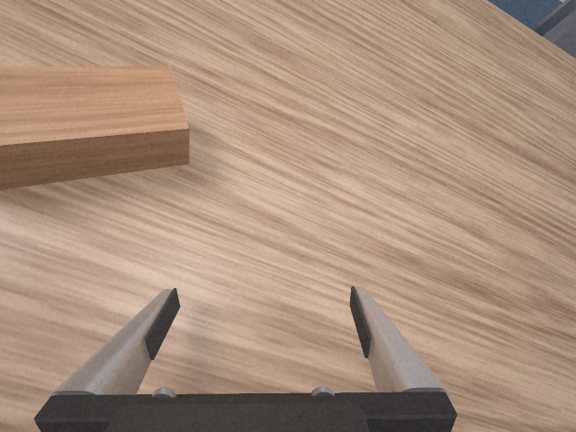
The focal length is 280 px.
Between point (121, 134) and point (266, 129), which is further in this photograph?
point (266, 129)

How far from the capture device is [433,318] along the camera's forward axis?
0.16m

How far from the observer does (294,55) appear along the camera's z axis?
0.669 ft

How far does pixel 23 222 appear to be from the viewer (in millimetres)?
117

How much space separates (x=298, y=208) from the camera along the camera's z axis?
0.16 metres

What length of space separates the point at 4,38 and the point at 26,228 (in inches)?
4.11

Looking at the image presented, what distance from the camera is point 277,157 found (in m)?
0.17

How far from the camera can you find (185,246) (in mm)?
134

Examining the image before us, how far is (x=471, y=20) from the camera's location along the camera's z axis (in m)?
0.32

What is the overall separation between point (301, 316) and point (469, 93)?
10.37 inches

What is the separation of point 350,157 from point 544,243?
0.18 metres

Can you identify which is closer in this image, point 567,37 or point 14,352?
point 14,352

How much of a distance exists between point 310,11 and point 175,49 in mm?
124

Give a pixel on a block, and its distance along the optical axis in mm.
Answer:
[88,122], 109 mm

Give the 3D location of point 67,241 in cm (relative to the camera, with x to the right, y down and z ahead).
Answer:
(-9.5, 1.1, 11.9)

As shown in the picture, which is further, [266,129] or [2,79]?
[266,129]

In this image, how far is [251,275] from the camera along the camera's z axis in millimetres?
139

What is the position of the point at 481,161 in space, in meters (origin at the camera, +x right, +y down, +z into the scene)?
(0.161, -0.045, 0.231)
